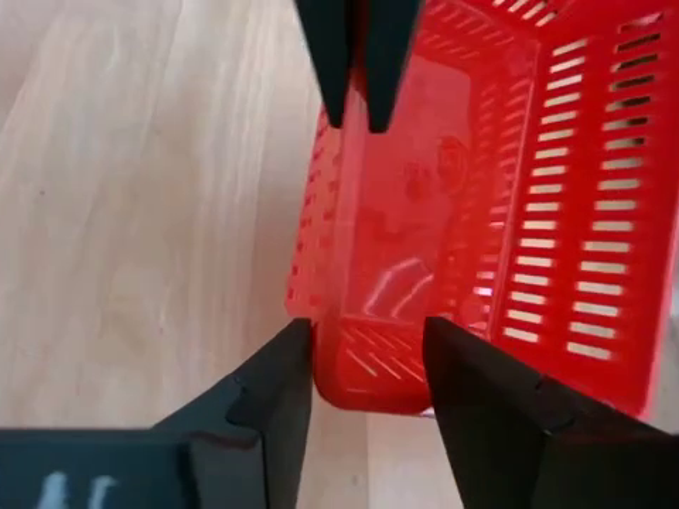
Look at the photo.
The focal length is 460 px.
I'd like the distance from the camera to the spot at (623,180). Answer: 0.15m.
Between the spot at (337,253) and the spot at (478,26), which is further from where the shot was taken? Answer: The spot at (478,26).
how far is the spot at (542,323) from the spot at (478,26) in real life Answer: 0.11m.
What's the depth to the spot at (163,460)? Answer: 0.03m.
